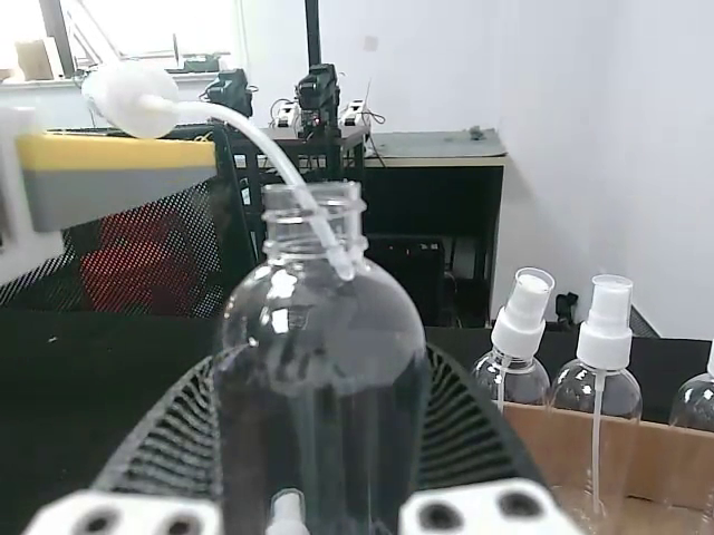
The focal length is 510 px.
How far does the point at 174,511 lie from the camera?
0.252 ft

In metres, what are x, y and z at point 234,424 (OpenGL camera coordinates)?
(-0.023, -0.032, -0.102)

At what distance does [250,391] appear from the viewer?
0.334ft

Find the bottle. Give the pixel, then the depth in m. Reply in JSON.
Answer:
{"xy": [318, 379], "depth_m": 0.100}

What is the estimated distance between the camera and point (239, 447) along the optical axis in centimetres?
10.1

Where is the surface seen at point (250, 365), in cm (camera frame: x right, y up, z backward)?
(-2.0, -2.1, -10.3)

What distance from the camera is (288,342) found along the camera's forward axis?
0.10 meters

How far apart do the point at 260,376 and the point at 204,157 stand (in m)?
0.10

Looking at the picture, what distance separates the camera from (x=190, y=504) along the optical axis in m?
0.08

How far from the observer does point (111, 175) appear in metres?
0.15

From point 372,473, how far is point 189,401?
0.131ft

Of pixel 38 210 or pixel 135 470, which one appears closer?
pixel 135 470

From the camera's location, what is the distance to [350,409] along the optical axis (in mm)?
101

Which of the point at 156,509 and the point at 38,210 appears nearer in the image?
the point at 156,509

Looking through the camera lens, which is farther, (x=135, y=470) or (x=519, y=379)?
(x=519, y=379)

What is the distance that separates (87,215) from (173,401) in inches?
2.72

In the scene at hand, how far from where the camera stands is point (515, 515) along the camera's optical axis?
3.09 inches

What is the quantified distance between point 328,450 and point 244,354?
26mm
